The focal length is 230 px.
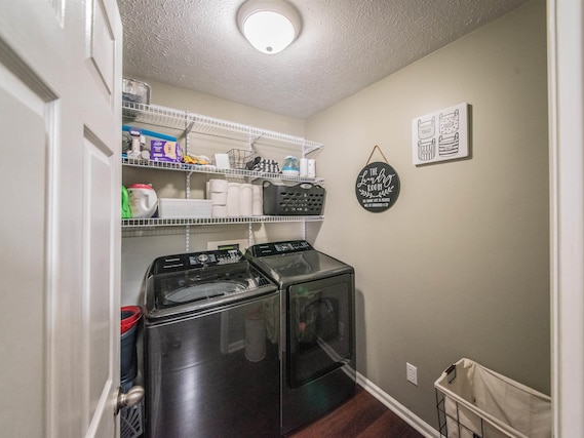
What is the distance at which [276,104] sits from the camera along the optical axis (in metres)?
2.06

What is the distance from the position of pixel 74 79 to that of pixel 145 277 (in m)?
1.53

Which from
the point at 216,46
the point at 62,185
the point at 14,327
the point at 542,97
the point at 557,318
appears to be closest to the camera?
the point at 14,327

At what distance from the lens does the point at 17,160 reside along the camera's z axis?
27 centimetres

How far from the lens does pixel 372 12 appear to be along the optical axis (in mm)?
1116

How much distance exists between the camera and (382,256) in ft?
5.67

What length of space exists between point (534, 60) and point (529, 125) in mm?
298

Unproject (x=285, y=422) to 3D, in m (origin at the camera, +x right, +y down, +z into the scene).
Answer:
(-0.04, 1.28, 1.43)

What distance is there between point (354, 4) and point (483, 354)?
191 cm

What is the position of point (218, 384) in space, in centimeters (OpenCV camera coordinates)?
(-38, 86, 119)

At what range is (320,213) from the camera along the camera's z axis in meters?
2.21

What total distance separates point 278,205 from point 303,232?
0.71 meters

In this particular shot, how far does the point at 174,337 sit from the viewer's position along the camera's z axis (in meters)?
1.09

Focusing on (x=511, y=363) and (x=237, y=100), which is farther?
(x=237, y=100)

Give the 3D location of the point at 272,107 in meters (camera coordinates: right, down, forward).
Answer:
(-0.18, -1.04, 2.13)

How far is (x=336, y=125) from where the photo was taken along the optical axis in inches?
82.1

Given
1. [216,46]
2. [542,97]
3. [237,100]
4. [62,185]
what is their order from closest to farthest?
[62,185]
[542,97]
[216,46]
[237,100]

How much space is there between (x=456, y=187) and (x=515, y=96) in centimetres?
48

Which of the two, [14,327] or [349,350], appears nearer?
[14,327]

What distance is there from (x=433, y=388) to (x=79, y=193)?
1987 mm

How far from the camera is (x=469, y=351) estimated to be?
4.25 feet

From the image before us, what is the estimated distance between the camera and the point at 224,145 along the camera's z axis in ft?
6.57

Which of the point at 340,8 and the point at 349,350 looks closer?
the point at 340,8
